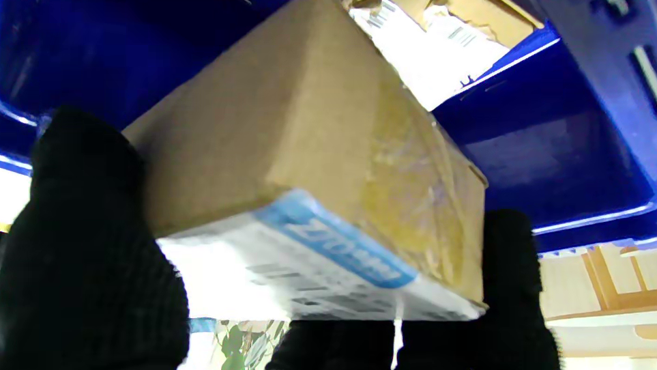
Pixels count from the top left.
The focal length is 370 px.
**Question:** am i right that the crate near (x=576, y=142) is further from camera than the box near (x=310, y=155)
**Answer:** Yes

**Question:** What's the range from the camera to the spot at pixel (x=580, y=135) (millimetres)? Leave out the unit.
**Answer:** 224

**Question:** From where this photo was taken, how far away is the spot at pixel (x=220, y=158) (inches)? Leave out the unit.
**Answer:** 3

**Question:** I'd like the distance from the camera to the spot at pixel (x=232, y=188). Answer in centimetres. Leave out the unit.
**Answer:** 6

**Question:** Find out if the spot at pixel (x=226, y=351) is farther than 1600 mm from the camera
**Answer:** No

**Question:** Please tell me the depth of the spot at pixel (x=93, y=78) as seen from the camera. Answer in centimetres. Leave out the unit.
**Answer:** 18

